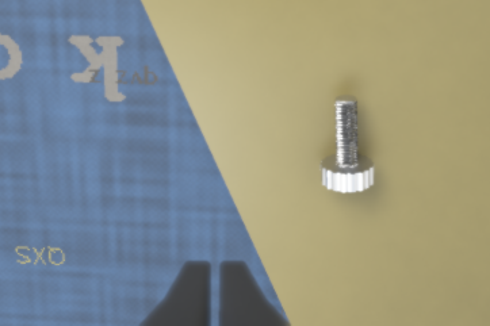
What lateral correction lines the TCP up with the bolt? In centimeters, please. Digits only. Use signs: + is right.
3.5
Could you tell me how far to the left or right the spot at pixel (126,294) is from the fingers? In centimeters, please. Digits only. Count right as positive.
-2.8
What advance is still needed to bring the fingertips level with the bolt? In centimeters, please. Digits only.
10.5
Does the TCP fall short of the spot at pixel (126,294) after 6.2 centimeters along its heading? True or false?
True.
